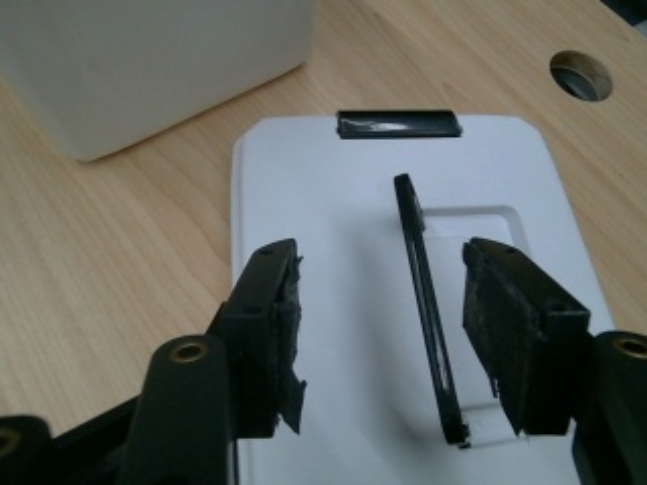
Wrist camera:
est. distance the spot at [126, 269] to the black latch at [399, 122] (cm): 16
